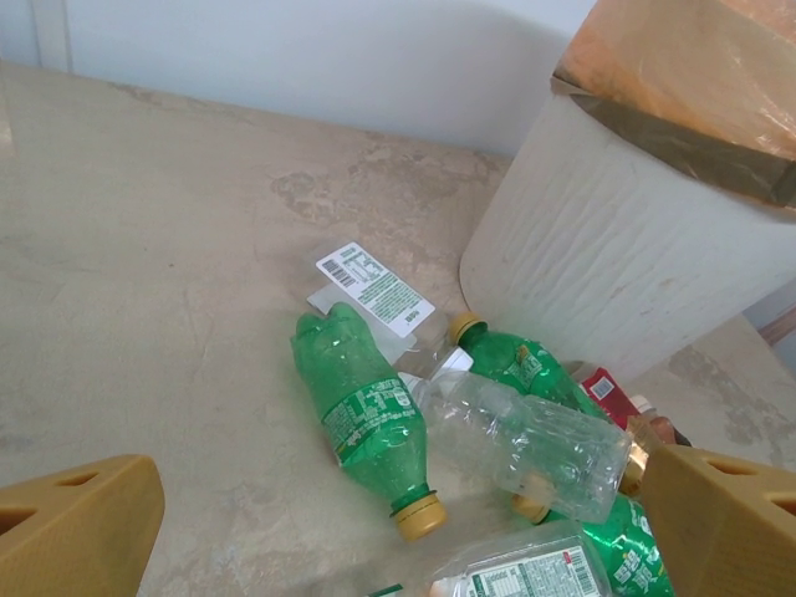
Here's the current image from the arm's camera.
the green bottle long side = 15 cm
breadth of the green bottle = 6 cm
